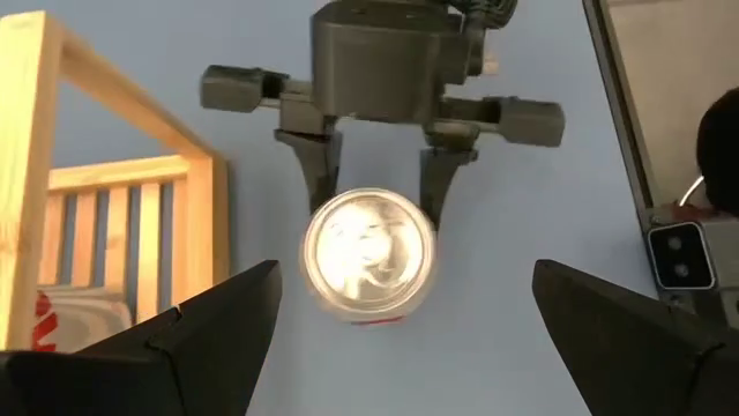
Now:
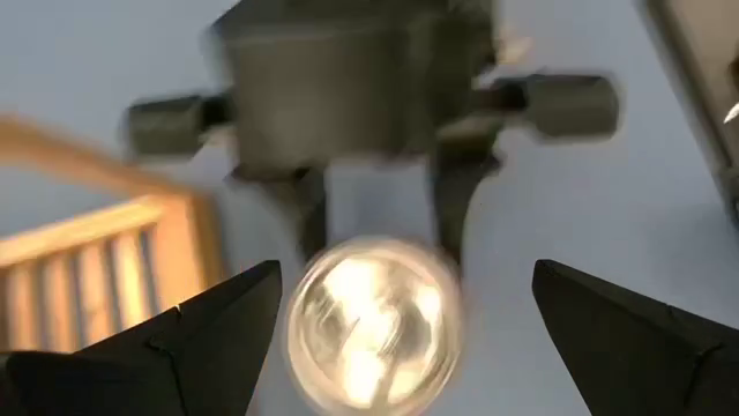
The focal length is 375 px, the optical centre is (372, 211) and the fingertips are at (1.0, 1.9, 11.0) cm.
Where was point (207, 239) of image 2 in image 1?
[220, 198]
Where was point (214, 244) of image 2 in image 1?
[225, 203]
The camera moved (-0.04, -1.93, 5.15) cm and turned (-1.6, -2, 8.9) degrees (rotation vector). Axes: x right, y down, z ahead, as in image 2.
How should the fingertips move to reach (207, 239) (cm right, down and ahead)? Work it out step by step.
Same point in image 1: (220, 198)
Lens distortion: small
With the camera's turn undone = (220, 198) rotated by (1.6, 2, -8.9) degrees = (234, 210)
Parallax in y = 210 - 239 = -29 px
Pixels from centre = 210 - 211 = -1 px
Depth = (focal length * move down - pixels from centre * move ahead) / parallax = (375 * (-1.93) - (-1) * 5.15) / (-29) = (-723.75 - (-5.15)) / (-29) = -718.6 / (-29) = 24.8 cm
Right of the camera = (x - centre x) * depth / focal length = (207 - 372) * 24.8 / 375 = -10.9 cm
Down from the camera = (y - centre y) * depth / focal length = (239 - 211) * 24.8 / 375 = 1.9 cm
Offset = (right, down, depth) - fingertips = (-10.9, 1.9, 24.8) - (1.0, 1.9, 11.0) = (-11.9, 0.0, 13.8) cm
Between the fingers? no
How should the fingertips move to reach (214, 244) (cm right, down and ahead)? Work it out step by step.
Same point in image 1: (225, 203)
Lens distortion: small
With the camera's turn undone = (225, 203) rotated by (1.6, 2, -8.9) degrees = (240, 214)
Parallax in y = 214 - 244 = -30 px
Pixels from centre = 214 - 211 = 3 px
Depth = (focal length * move down - pixels from centre * move ahead) / parallax = (375 * (-1.93) - 3 * 5.15) / (-30) = (-723.75 - 15.45) / (-30) = -739.2 / (-30) = 24.6 cm
Right of the camera = (x - centre x) * depth / focal length = (214 - 372) * 24.6 / 375 = -10.4 cm
Down from the camera = (y - centre y) * depth / focal length = (244 - 211) * 24.6 / 375 = 2.2 cm
Offset = (right, down, depth) - fingertips = (-10.4, 2.2, 24.6) - (1.0, 1.9, 11.0) = (-11.4, 0.3, 13.6) cm
Between the fingers? no
